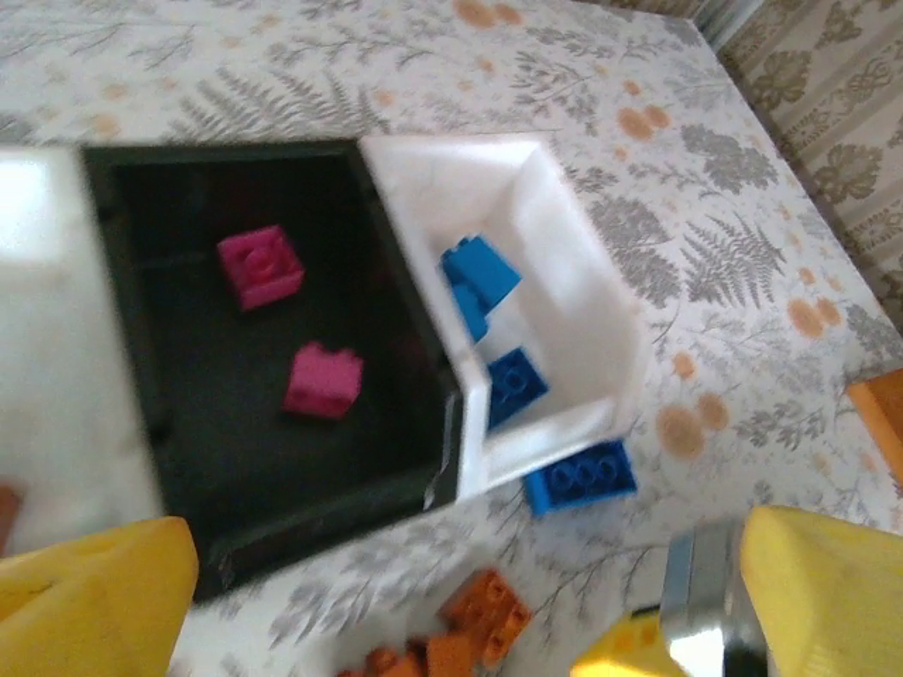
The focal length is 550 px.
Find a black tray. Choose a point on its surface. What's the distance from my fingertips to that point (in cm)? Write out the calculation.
Where the fingertips would meet: at (466, 540), depth ~ 9.4 cm
Black tray: at (271, 485), depth ~ 26.0 cm
Forward = object depth - fingertip depth = 26.0 - 9.4 = 16.6 cm
Right of the fingertips ~ -8.9 cm
Down from the fingertips ~ 3.5 cm
Straight-line distance = sqrt(forward**2 + right**2 + down**2) = sqrt(16.6**2 + (-8.9)**2 + 3.5**2) = 19.2 cm
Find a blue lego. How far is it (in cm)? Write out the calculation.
Position in the image: (597, 473)
Opposite edges: (573, 456), (584, 504)
Size in pixels = sqrt((584 - 573)**2 + (504 - 456)**2) = 49 px
Actual size ~ 2.7 cm
Distance from the camera = focal length * actual size / size in pixels = 550 * 2.7 / 49 = 30.3 cm
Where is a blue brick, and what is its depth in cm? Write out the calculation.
Position in the image: (471, 264)
Opposite edges: (455, 249), (503, 296)
Size in pixels = sqrt((503 - 455)**2 + (296 - 249)**2) = 67 px
Actual size ~ 4.0 cm
Distance from the camera = focal length * actual size / size in pixels = 550 * 4.0 / 67 = 32.8 cm
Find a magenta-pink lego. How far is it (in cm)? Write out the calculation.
Position in the image: (264, 271)
Opposite edges: (248, 234), (277, 299)
Size in pixels = sqrt((277 - 248)**2 + (299 - 234)**2) = 71 px
Actual size ~ 3.7 cm
Distance from the camera = focal length * actual size / size in pixels = 550 * 3.7 / 71 = 28.7 cm
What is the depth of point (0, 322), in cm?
24.5
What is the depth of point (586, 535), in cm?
31.7
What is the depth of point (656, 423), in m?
0.374
